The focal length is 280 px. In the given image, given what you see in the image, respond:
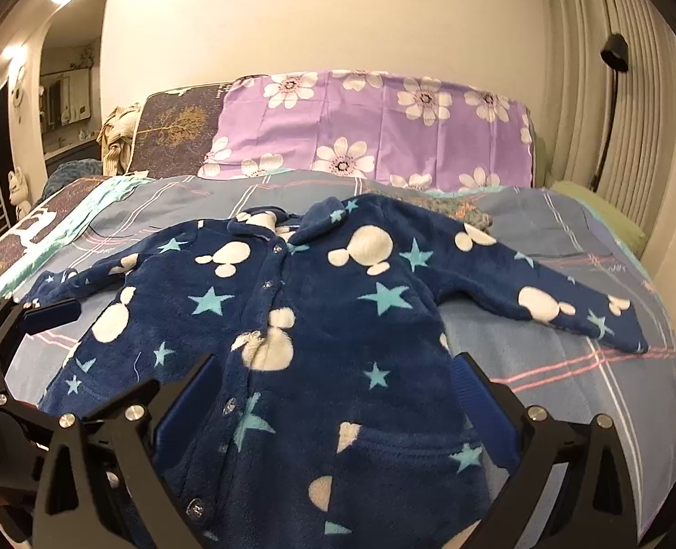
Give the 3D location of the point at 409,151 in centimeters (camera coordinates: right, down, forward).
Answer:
(28.5, -49.3, 101.3)

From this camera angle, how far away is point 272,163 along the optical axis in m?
1.03

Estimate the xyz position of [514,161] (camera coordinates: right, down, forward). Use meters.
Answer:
(0.779, -0.498, 0.978)

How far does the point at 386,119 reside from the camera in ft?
3.29

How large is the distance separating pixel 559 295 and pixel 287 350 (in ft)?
1.14

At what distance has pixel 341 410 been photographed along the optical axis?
19.4 cm

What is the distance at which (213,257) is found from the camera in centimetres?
37.5

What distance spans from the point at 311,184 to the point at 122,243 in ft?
1.69

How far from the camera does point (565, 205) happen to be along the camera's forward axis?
61.9 centimetres

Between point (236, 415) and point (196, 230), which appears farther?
point (196, 230)

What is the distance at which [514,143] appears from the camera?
38.01 inches

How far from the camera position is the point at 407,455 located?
0.524ft

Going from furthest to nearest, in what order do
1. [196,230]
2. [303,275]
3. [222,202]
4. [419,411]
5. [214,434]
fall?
[222,202] > [196,230] > [303,275] > [419,411] > [214,434]

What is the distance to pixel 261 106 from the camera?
102.4 cm

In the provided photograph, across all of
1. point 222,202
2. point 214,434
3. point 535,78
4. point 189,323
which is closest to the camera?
point 214,434

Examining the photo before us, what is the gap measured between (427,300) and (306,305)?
13.1 centimetres

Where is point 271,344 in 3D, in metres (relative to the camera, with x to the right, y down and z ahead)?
(-0.060, 0.064, 0.245)

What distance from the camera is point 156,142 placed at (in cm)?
103.1

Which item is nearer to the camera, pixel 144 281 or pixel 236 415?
pixel 236 415

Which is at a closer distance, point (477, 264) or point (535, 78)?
point (477, 264)

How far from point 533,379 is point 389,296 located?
184mm

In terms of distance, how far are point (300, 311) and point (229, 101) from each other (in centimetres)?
120.5

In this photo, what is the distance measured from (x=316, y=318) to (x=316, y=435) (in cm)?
12.7
